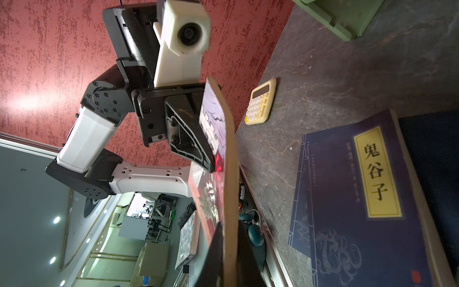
Tip to tip, the yellow title label measures about 9.0 cm.
The yellow title label has a depth from the camera of 16.4 cm.
